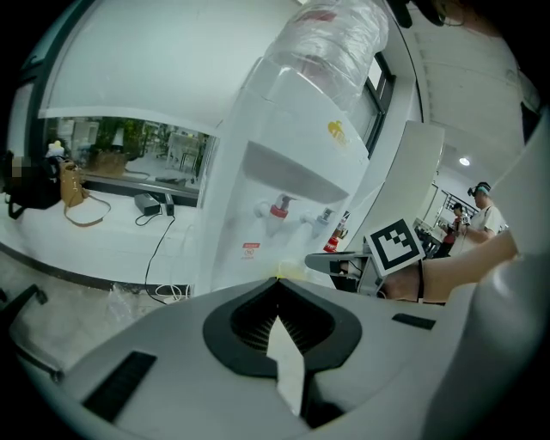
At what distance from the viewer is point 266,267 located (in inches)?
11.92

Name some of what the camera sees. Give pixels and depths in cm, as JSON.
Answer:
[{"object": "red tap", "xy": [279, 209], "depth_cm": 17.5}]

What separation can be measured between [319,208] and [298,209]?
5.9 centimetres

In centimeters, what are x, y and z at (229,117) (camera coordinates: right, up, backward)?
(-4.6, 10.1, -10.7)

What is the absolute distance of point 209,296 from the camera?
0.074m

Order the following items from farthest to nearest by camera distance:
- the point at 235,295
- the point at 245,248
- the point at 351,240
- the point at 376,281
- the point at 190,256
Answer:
the point at 351,240, the point at 190,256, the point at 245,248, the point at 376,281, the point at 235,295

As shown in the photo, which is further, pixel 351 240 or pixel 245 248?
pixel 351 240

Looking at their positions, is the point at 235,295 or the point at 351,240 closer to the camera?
the point at 235,295

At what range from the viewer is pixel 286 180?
0.658 ft

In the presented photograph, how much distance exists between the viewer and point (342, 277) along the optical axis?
205 mm

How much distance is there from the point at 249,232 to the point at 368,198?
54.59 inches

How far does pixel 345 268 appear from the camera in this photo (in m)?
0.195

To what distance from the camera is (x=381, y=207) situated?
3.521 feet

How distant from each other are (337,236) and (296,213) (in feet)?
3.574

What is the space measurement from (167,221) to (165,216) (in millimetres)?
36

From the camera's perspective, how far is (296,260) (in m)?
0.337

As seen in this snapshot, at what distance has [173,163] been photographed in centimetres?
64.7

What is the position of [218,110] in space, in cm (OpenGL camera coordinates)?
(-30.0, 56.7, -53.3)
